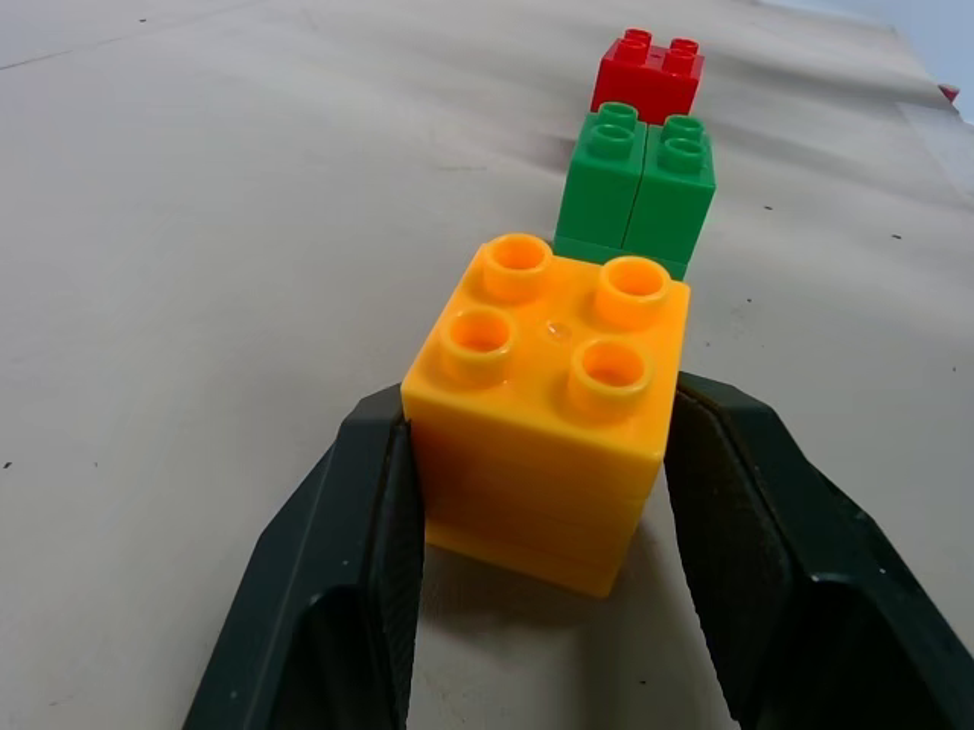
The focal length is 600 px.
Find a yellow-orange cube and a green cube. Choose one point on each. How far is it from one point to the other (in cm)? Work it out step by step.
Yellow-orange cube: at (539, 387), depth ≈ 7.5 cm
Green cube: at (606, 158), depth ≈ 14.0 cm
Gap in the image plane ≈ 5.6 cm
Depth gap = 14.0 − 7.5 = 6.5 cm
Distance = √(gap in the image plane² + depth gap²) = √(5.6² + 6.5²) = 8.6 cm
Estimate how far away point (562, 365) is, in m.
0.077
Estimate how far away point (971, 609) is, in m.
0.091
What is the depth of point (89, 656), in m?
0.079
